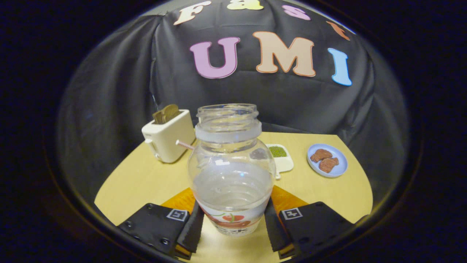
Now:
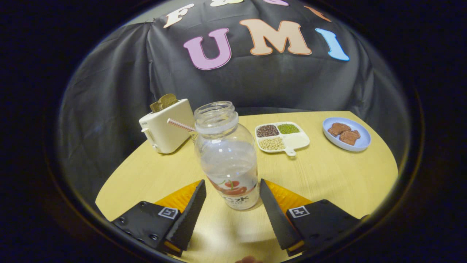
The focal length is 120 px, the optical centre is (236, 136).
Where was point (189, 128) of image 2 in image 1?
[194, 149]
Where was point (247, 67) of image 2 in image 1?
[249, 82]
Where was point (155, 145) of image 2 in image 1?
[157, 154]
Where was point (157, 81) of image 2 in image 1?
[158, 81]
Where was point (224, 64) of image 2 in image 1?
[228, 75]
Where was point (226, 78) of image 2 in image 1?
[226, 90]
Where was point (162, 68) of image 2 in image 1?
[165, 68]
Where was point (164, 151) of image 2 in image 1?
[165, 160]
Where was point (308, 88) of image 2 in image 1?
[302, 110]
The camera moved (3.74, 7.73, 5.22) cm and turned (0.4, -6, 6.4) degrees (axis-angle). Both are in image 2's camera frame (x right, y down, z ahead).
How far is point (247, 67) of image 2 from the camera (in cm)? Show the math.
In image 1: (249, 82)
Lens distortion: too large to triangulate
Depth ≈ 53.3 cm
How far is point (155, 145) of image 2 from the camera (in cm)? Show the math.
In image 1: (157, 154)
Lens distortion: too large to triangulate
Depth ≈ 35.6 cm
